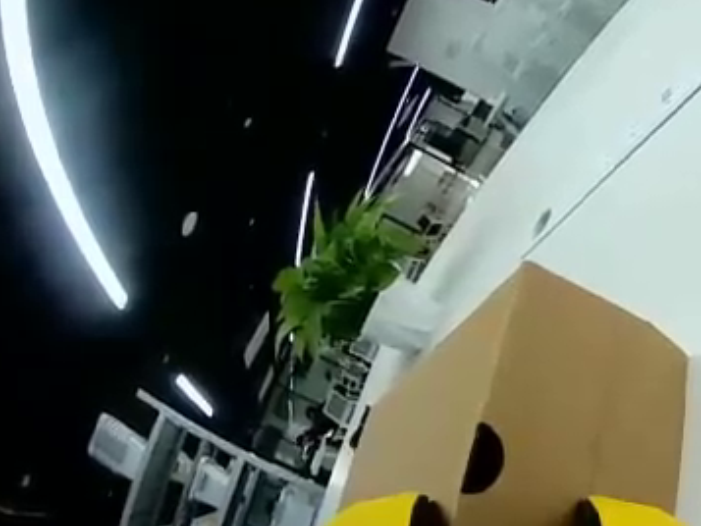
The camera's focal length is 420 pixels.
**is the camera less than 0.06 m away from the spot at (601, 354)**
No

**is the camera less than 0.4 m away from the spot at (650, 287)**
Yes

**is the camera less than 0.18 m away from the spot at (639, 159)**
No

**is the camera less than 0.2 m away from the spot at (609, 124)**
No

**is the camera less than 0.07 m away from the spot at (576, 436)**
No

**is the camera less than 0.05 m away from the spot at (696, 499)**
No

